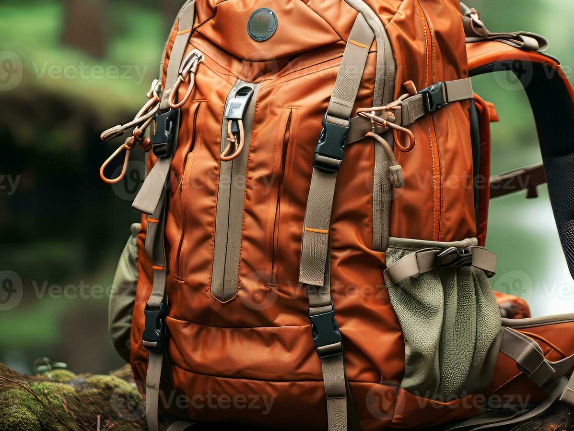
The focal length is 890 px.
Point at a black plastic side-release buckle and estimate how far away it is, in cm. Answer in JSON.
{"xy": [330, 146], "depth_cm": 95.4}
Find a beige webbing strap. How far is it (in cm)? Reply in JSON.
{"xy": [332, 162], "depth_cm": 95.5}
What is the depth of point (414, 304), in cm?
98.4
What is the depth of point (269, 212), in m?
0.983
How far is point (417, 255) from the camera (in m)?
0.970
